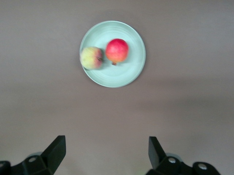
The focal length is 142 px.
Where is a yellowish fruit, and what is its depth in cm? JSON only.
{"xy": [91, 58], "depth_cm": 47.4}
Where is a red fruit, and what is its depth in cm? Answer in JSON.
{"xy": [117, 51], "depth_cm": 44.4}
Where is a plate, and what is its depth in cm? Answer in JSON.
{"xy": [127, 73], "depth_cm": 52.2}
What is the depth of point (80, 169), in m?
0.662
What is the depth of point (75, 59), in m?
0.533
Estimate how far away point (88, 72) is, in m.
0.523
